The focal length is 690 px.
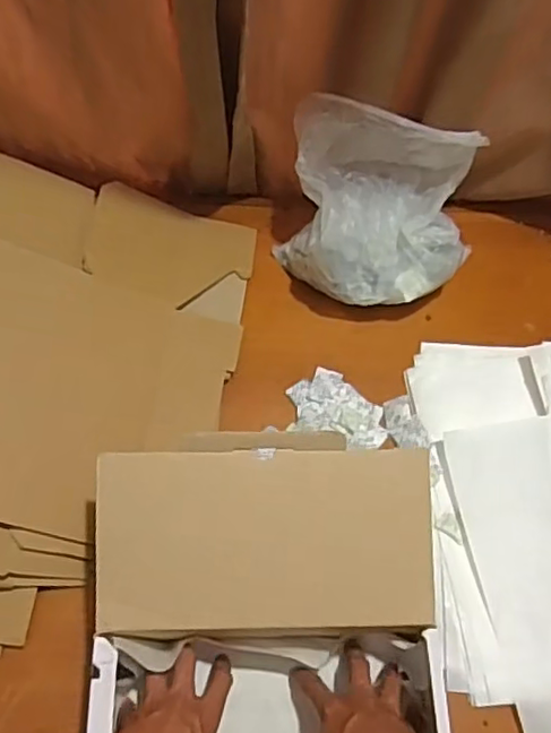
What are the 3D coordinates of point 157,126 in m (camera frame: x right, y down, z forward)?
(-0.125, -0.254, 0.741)

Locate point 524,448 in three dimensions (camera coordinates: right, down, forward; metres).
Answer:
(0.257, 0.086, 0.719)

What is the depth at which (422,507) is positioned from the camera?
578 mm

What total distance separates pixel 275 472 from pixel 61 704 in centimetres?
30.2

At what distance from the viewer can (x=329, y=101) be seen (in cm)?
72.4

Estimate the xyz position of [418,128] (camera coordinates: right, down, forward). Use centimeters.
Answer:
(14.2, -23.7, 70.9)

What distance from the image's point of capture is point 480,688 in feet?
2.061

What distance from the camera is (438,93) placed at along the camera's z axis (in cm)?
71.5

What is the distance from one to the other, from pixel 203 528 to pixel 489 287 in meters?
0.471

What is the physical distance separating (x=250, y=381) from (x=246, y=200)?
248mm

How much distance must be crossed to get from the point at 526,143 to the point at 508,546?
0.448m

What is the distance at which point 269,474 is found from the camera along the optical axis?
584 millimetres

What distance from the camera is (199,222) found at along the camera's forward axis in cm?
82.3

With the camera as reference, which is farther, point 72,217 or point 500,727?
point 72,217

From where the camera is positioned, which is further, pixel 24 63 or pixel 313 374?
pixel 313 374

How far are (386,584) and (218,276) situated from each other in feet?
1.302

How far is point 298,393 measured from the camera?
0.751 meters

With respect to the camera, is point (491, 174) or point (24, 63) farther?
point (491, 174)

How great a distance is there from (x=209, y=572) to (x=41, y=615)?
189 mm

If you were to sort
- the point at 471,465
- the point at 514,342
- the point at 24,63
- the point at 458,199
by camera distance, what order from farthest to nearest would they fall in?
the point at 458,199 → the point at 514,342 → the point at 471,465 → the point at 24,63

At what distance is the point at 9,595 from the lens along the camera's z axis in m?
0.631

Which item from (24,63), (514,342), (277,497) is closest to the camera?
(277,497)

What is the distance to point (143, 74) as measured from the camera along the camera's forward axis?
2.218 feet
